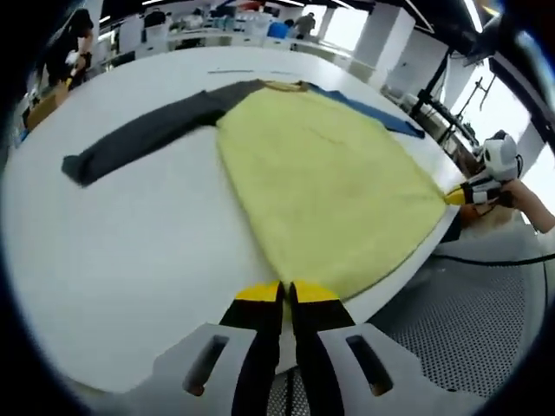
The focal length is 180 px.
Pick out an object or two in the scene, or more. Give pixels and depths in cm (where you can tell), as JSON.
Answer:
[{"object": "garment", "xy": [329, 182], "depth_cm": 20.3}, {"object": "white worktop", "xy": [130, 260]}]

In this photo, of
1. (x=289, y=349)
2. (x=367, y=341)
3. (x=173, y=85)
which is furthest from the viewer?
(x=173, y=85)

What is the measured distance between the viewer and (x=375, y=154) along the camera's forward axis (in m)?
0.271

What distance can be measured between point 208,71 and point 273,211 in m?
0.463

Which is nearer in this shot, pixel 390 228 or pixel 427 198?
pixel 390 228

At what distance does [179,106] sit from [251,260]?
0.279 metres

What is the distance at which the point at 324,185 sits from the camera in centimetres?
19.8

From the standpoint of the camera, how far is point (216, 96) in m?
0.273

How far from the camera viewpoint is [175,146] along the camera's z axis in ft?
0.614

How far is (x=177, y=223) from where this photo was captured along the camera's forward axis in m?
0.138

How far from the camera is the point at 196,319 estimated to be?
10.0 centimetres

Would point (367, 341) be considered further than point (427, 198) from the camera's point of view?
No

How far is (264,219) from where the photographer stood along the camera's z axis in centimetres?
15.8

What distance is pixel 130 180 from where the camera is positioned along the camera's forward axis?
146 millimetres

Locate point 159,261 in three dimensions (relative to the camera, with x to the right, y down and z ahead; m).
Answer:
(-0.099, 0.045, 0.116)

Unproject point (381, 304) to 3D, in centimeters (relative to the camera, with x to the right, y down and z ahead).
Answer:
(8.9, 9.3, 13.7)

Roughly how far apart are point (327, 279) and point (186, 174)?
16.6 cm

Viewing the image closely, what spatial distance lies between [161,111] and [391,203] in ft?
1.231
